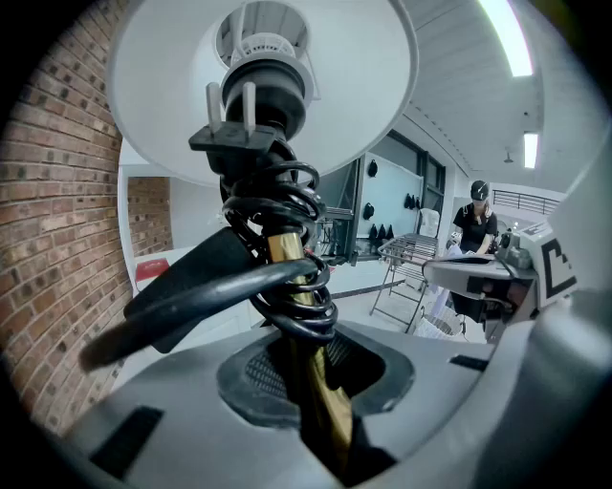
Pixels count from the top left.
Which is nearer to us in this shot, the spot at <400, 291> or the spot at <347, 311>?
The spot at <347, 311> is nearer.
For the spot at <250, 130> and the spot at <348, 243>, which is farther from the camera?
The spot at <348, 243> sits farther back.
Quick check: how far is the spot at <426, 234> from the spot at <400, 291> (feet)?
3.3 ft
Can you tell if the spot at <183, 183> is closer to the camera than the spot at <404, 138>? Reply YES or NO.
YES
